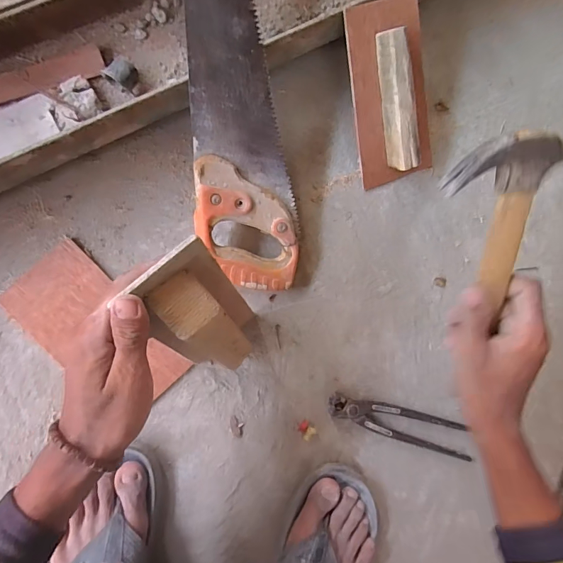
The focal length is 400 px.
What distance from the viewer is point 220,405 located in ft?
1.536

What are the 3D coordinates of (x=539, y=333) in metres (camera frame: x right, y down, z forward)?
(0.202, 0.041, 0.314)

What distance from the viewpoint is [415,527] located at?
1.657 ft

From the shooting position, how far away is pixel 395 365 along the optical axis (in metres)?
0.503

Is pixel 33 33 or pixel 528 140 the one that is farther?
pixel 33 33

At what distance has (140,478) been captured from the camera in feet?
1.414

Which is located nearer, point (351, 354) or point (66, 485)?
point (66, 485)

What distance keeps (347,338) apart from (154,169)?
304 millimetres

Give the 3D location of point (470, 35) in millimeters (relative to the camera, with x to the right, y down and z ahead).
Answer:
(244, -318, 519)

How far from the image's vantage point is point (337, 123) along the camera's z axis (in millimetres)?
492

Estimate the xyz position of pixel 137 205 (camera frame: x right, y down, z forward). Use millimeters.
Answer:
(-165, -87, 459)

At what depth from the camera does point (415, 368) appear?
0.503m

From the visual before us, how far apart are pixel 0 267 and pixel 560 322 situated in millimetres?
690

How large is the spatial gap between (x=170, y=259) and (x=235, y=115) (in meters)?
0.210

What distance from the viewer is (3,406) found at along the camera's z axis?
1.417 feet

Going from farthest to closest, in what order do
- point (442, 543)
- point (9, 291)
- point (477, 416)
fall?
1. point (442, 543)
2. point (9, 291)
3. point (477, 416)

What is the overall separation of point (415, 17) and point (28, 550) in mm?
560

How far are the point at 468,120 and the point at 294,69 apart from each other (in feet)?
0.764

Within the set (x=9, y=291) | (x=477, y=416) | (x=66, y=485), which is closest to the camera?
(x=66, y=485)

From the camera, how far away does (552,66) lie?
529 millimetres

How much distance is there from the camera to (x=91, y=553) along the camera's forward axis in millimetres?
398

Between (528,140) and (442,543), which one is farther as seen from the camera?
(442,543)

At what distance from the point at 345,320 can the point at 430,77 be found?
1.074 feet
